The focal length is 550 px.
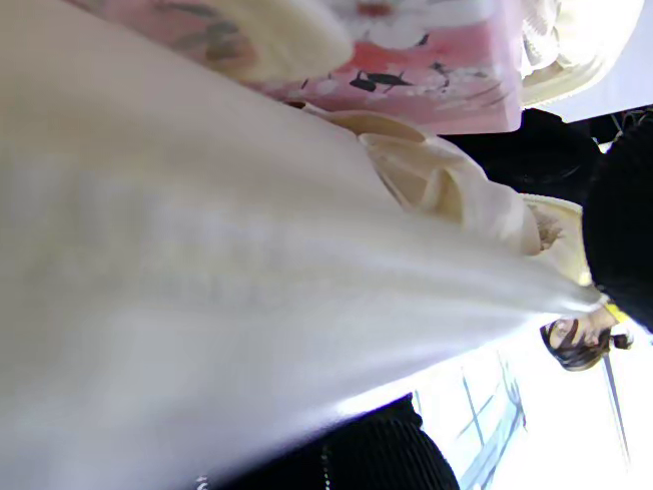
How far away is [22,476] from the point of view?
48 mm

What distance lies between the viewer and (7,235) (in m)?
0.05

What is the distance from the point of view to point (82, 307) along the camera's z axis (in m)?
0.05

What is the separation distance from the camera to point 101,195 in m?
0.06

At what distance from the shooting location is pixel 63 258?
0.05m
